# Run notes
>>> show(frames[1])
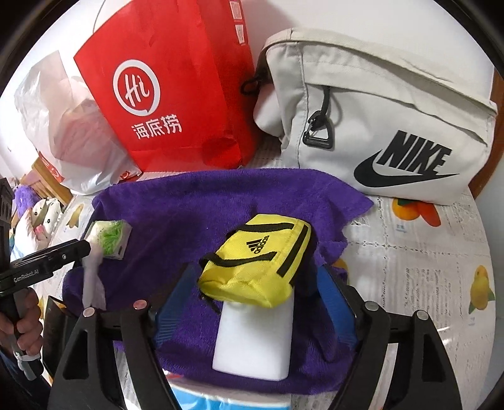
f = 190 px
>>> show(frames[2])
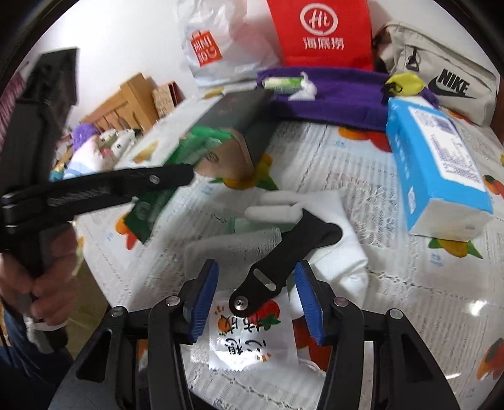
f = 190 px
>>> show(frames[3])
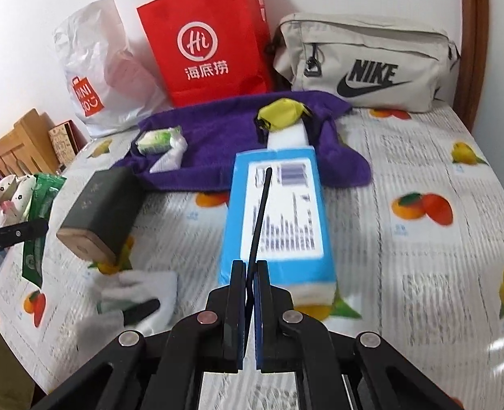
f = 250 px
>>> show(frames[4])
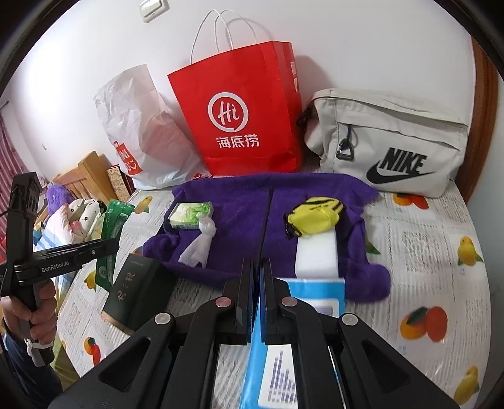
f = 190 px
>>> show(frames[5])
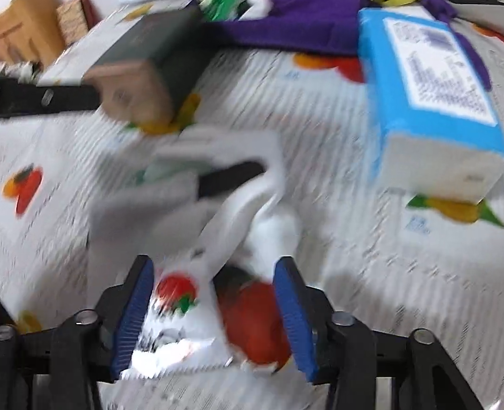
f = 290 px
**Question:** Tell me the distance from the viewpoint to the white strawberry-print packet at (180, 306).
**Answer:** Its depth is about 0.139 m.

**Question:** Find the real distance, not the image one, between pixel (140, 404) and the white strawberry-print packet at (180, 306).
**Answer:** About 0.068 m, straight-line.

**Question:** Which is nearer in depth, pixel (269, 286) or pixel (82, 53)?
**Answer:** That would be pixel (269, 286).

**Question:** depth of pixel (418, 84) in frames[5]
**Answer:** Roughly 0.143 m.

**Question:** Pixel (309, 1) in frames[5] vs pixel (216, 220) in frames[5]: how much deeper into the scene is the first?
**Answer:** About 0.171 m further away.

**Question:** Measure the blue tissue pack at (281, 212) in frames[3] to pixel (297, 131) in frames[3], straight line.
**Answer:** Around 0.144 m, point to point.

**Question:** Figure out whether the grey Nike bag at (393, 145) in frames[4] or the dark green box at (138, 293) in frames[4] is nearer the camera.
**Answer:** Pretty sure it's the dark green box.

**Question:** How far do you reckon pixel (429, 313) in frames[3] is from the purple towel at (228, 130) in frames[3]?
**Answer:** Around 0.399 m.

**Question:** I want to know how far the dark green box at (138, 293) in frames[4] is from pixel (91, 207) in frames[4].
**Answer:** Roughly 1.187 m.

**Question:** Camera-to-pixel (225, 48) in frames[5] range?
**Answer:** Roughly 0.287 m.

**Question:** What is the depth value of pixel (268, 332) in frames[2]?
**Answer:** The depth is 0.112 m.

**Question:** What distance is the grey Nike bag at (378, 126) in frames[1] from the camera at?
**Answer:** 0.142 m or so.

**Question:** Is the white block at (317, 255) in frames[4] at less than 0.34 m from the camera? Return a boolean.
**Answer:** true

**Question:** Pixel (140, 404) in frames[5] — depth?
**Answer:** The depth is 0.126 m.

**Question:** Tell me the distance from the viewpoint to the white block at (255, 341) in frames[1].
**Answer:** Around 0.110 m.

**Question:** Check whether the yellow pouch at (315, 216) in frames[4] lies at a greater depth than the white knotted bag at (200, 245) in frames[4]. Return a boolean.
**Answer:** false

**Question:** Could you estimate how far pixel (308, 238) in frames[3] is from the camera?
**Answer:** It's about 0.191 m away.

